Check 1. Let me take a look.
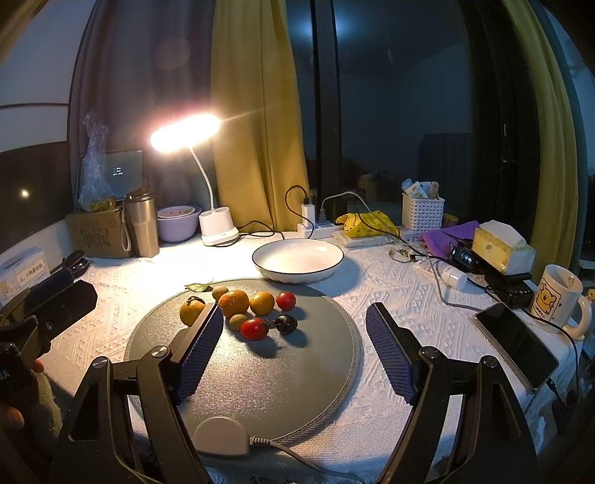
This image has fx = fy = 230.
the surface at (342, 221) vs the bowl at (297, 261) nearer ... The bowl at (297, 261).
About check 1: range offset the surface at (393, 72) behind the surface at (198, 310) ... 28 centimetres.
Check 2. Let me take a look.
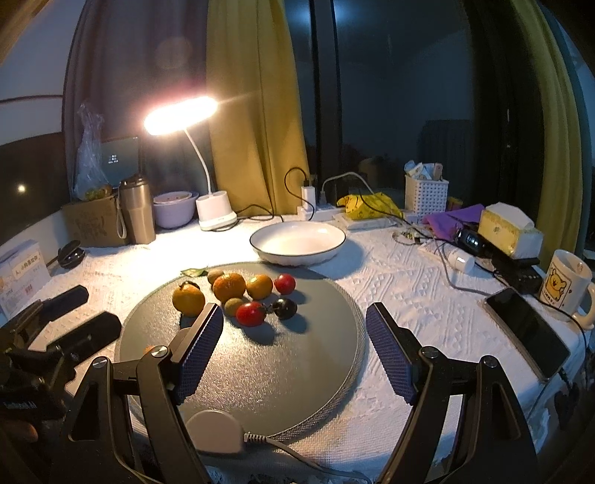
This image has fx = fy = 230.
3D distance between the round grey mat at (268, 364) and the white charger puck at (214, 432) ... 9 centimetres.
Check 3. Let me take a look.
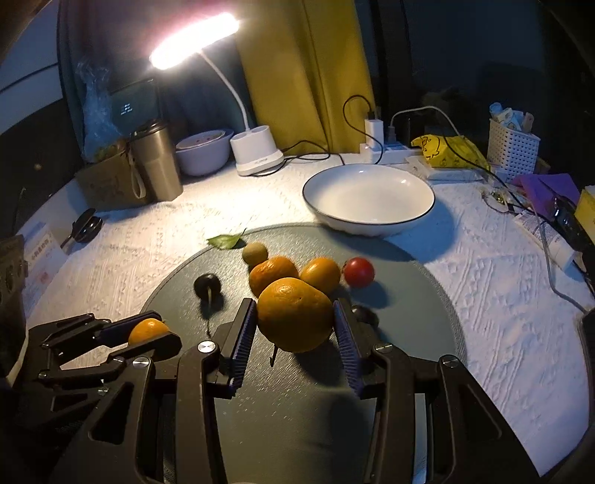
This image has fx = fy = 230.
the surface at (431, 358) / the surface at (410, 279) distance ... 8 centimetres.
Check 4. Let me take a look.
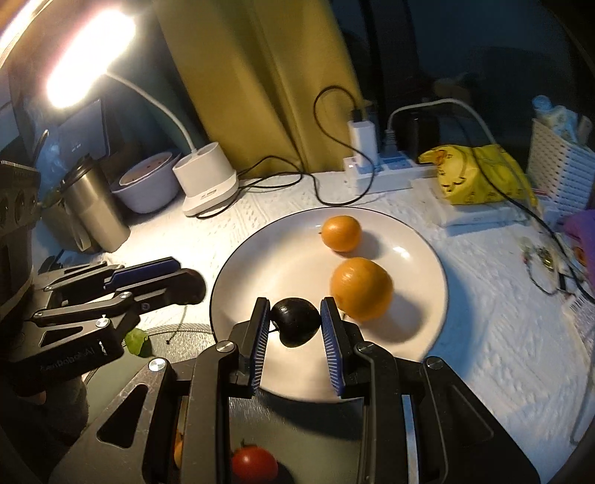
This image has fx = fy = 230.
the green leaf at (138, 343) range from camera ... 17 centimetres.
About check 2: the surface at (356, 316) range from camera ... 26 centimetres.
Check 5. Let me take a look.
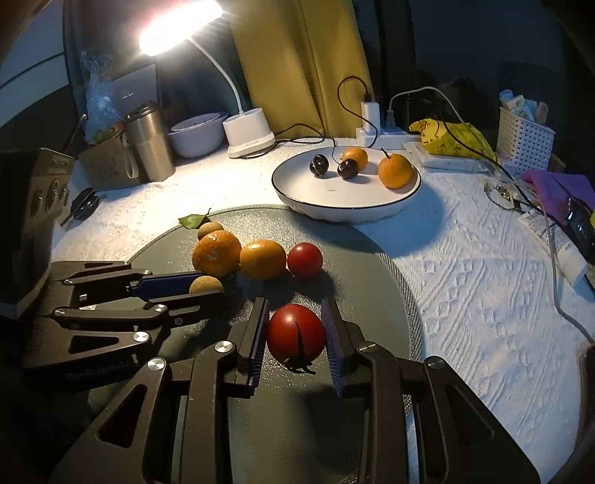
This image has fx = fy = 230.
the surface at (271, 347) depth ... 10 centimetres.
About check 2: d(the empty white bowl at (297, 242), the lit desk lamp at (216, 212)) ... 27 centimetres.
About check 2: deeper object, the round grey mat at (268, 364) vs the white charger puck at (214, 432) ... The round grey mat.
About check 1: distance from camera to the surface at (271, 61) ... 45 centimetres.
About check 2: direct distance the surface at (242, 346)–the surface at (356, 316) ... 14 centimetres.
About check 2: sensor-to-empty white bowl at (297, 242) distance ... 46 centimetres.
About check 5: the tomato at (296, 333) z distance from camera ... 10 centimetres.
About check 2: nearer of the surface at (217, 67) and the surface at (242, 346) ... The surface at (242, 346).
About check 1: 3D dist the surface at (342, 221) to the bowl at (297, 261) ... 19 centimetres.
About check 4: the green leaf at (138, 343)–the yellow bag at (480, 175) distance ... 37 centimetres.
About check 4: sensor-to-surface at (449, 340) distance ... 13 centimetres.
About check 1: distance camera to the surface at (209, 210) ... 62 centimetres.
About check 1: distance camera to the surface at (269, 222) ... 67 centimetres.
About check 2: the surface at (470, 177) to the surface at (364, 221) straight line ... 67 centimetres.
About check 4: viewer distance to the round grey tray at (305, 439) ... 10 centimetres.
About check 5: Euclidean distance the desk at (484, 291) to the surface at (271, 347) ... 17 centimetres.
